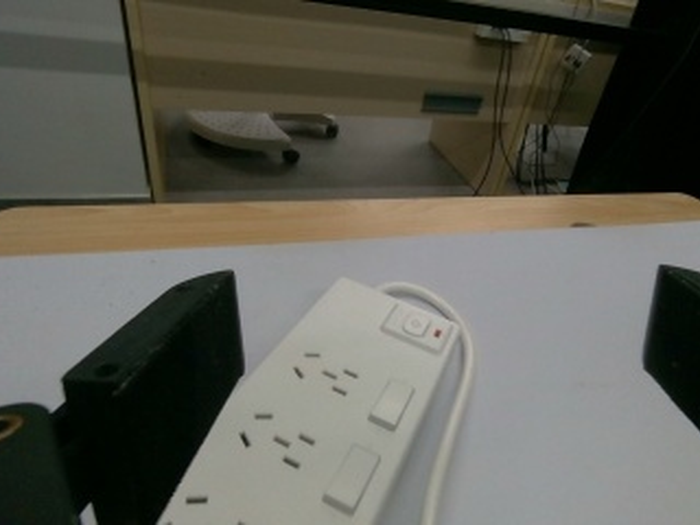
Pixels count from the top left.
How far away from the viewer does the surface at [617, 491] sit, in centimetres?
23.7

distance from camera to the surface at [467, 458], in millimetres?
246

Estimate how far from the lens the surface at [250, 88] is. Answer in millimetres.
1336

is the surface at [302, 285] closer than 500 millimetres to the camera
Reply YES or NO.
YES.

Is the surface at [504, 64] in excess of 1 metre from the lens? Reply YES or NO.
YES.

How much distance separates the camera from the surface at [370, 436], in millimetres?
222

